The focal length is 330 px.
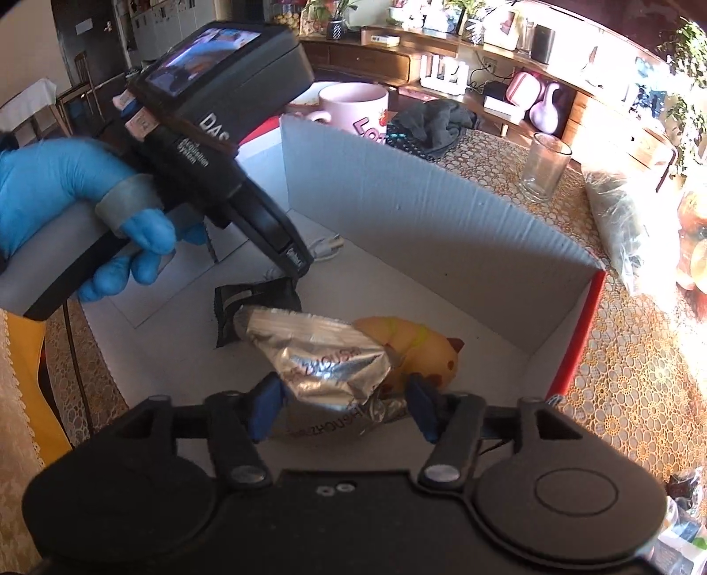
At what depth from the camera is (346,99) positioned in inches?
13.86

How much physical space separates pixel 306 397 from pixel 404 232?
0.163 m

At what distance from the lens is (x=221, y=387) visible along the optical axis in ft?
0.730

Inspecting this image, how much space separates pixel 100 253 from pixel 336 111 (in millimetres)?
287

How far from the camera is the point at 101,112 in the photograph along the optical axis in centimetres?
223.5

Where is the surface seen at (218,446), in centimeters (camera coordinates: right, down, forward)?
(-2.9, 3.2, 6.5)

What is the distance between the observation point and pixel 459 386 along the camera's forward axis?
0.720 feet

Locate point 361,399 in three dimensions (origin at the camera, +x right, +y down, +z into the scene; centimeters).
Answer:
(0.6, 3.9, 13.1)

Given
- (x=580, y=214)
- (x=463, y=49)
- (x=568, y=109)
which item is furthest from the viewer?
(x=463, y=49)

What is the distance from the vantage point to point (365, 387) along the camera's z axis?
133mm

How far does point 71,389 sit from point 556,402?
356mm

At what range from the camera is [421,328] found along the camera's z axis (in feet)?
0.666

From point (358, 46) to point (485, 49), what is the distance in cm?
71.9

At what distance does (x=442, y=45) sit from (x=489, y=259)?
1737 mm

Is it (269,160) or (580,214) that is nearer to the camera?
(269,160)

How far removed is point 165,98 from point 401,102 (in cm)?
186.9

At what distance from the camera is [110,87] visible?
2888 millimetres

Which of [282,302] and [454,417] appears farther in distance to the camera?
[282,302]

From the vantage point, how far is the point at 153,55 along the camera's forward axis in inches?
106.39

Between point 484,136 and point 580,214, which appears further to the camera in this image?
point 484,136

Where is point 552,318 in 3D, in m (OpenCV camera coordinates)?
(0.139, 0.011, 0.192)

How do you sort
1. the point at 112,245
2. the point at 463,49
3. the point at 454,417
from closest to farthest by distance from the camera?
1. the point at 454,417
2. the point at 112,245
3. the point at 463,49

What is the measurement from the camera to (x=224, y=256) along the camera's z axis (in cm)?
29.3
